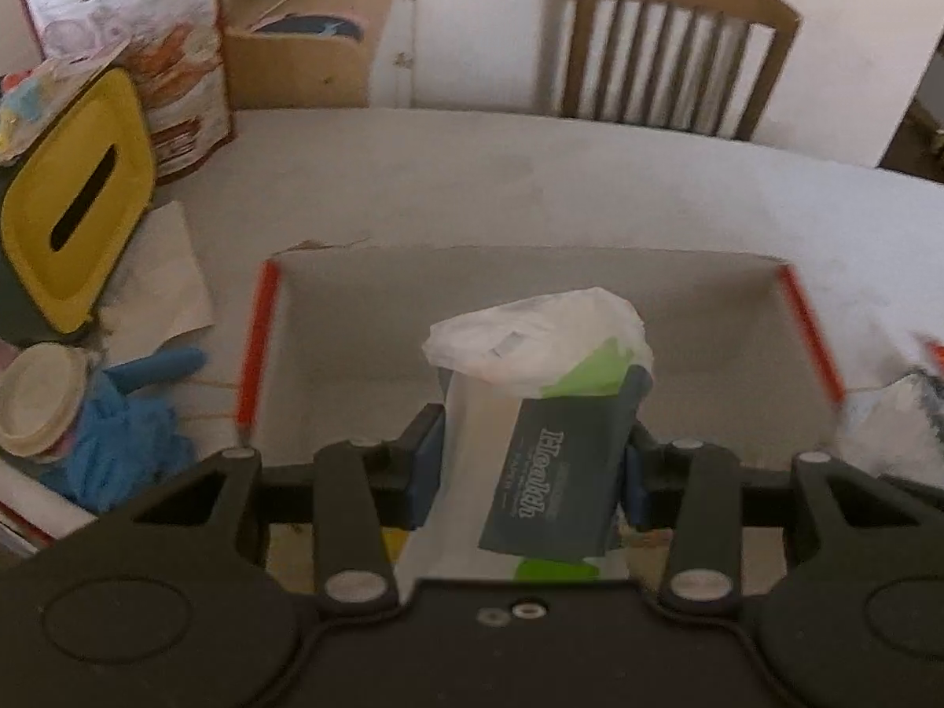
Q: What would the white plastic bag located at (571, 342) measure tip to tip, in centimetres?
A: approximately 5.9 cm
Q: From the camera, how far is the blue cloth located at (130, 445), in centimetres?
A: approximately 25.8 cm
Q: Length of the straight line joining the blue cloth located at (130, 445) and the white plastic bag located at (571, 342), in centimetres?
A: approximately 26.2 cm
